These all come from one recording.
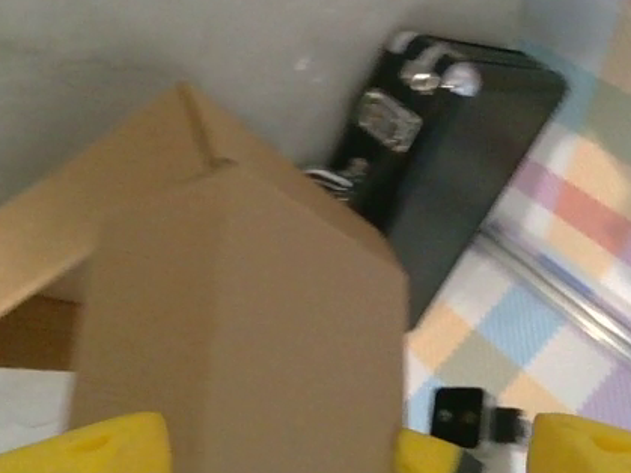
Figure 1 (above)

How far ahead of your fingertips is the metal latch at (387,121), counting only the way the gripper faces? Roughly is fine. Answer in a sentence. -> The axial distance from the jaws to the metal latch at (387,121) is 292 mm.
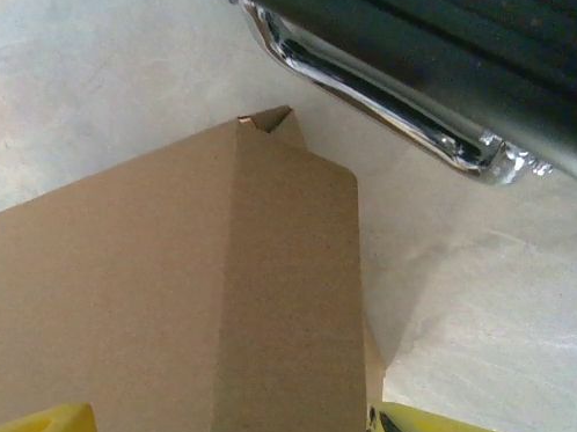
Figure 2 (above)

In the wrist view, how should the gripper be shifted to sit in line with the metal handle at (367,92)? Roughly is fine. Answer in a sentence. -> In the wrist camera view, aligning the jaws with the metal handle at (367,92) takes a move of 49 mm right and 54 mm up.
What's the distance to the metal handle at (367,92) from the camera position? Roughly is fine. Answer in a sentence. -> In camera coordinates, the metal handle at (367,92) has a depth of 159 mm.
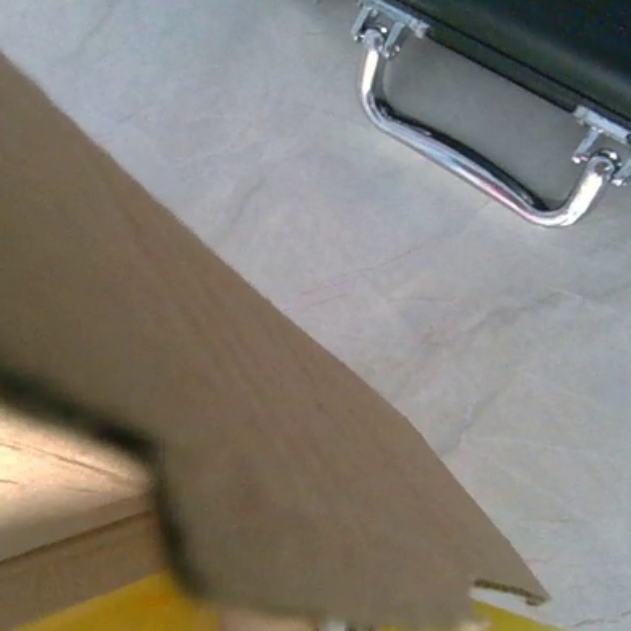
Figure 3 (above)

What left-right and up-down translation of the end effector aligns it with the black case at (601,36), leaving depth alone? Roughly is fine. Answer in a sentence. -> Centering the claw on the black case at (601,36) means moving it 90 mm right and 76 mm up.
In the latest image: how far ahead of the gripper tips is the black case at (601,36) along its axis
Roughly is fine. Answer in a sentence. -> In the gripper's forward direction, the gap from the tips to the black case at (601,36) measures 129 mm.
